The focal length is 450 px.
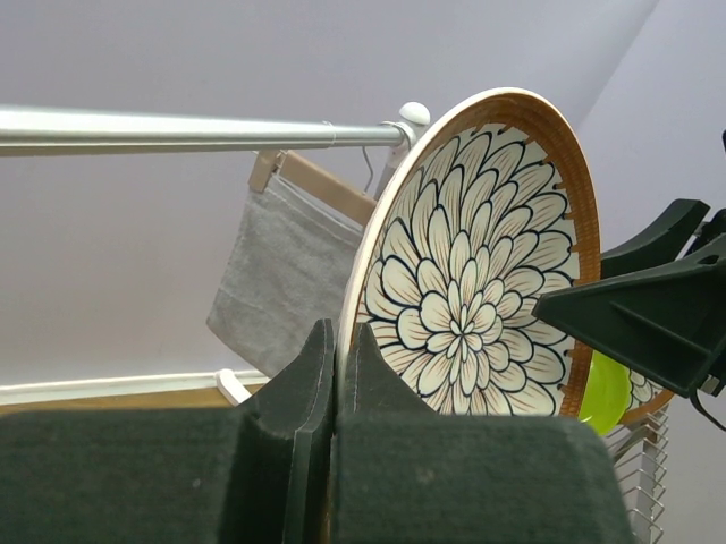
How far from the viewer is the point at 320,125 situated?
32.0 centimetres

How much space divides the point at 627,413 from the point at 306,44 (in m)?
0.591

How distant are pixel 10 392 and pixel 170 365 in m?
0.221

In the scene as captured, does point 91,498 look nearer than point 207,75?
Yes

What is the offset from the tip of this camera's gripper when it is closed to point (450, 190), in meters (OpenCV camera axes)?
(0.044, -0.057, 0.046)

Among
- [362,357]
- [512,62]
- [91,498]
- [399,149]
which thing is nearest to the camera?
[91,498]

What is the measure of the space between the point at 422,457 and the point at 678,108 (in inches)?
36.48

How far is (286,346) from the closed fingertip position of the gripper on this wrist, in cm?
41.7

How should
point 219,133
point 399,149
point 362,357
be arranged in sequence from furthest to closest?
point 399,149 → point 219,133 → point 362,357

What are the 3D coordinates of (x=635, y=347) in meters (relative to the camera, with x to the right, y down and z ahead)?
(0.135, 0.035, 0.220)

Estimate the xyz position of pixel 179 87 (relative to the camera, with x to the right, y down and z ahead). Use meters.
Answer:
(-0.221, -0.225, 0.522)

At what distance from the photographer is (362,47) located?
59.0 centimetres

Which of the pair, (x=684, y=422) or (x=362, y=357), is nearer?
(x=362, y=357)

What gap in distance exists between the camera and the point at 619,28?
0.764 metres

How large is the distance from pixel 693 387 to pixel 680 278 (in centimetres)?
5.2

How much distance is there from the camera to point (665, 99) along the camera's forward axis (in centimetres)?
75.2

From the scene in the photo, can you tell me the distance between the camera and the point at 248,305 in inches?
21.36

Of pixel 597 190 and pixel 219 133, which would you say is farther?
pixel 597 190

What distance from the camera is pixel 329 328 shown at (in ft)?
0.443

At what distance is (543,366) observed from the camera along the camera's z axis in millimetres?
258

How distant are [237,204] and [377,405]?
61.4 cm

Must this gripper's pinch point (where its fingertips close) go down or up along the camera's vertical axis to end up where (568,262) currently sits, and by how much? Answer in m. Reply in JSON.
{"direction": "up", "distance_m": 0.027}

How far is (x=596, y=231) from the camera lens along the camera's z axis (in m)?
0.242

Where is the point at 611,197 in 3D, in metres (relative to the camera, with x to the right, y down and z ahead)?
(0.460, -0.149, 0.823)

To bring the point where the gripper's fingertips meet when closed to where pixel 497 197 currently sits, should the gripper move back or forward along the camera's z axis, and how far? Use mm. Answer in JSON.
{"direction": "forward", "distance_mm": 67}

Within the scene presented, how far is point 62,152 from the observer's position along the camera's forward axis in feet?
0.603

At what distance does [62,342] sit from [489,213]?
0.684 meters
